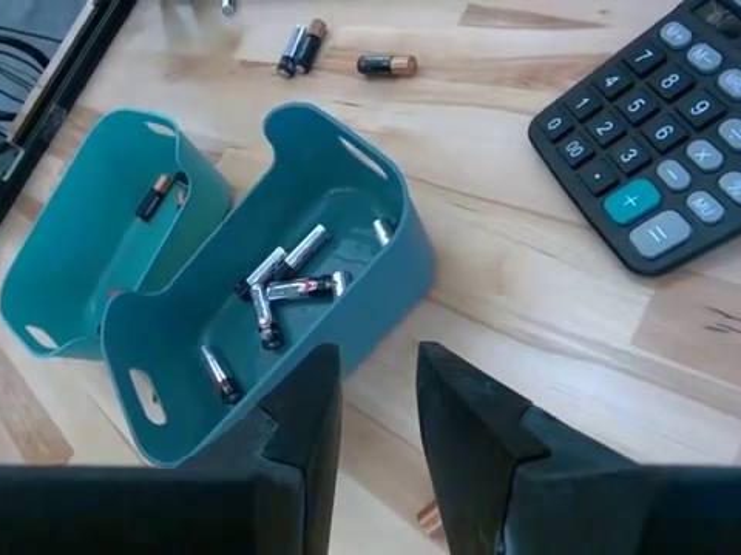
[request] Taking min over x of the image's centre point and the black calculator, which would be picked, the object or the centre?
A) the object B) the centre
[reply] B)
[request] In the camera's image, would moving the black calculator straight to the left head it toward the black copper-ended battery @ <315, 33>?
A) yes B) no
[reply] A)
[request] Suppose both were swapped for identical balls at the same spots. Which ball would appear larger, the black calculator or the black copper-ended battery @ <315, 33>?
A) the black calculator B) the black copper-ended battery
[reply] A)
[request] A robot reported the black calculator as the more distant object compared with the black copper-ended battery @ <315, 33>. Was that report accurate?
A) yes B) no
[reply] B)
